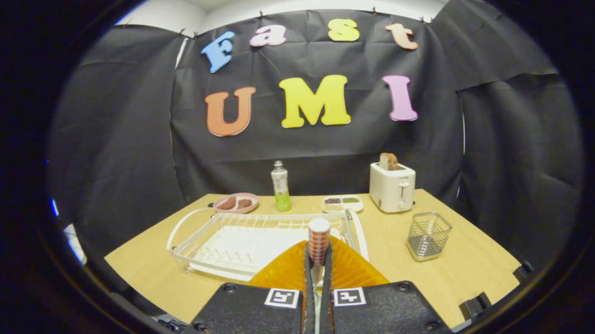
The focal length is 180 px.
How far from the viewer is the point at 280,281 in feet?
0.253

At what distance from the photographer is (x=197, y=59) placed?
2.765ft

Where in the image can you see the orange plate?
(347,271)

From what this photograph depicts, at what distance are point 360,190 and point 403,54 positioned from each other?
0.979 meters

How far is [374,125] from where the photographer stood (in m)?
0.834

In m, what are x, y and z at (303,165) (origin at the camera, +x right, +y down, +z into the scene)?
(0.029, -0.011, 0.907)

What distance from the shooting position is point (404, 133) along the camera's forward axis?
32.34 inches

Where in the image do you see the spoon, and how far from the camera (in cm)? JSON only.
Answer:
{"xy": [318, 242], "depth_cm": 10.2}

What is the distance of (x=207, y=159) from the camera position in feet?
3.089

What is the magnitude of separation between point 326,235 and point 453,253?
0.432 m

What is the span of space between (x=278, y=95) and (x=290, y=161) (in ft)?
1.309

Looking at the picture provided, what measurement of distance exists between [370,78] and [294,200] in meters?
0.813

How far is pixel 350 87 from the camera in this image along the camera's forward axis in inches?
32.23

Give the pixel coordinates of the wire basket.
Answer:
(429, 236)

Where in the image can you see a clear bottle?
(280,187)

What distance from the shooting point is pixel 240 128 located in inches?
35.78

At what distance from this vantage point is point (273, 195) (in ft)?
3.092

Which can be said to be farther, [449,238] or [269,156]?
[269,156]

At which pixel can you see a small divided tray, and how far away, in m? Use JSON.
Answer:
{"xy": [343, 203], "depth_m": 0.684}

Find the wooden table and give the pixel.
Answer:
(458, 277)

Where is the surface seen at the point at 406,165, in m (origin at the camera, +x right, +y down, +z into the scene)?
(0.585, -0.010, 0.850)

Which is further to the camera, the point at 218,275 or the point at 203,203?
the point at 203,203

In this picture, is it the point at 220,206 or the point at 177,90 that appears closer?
the point at 220,206
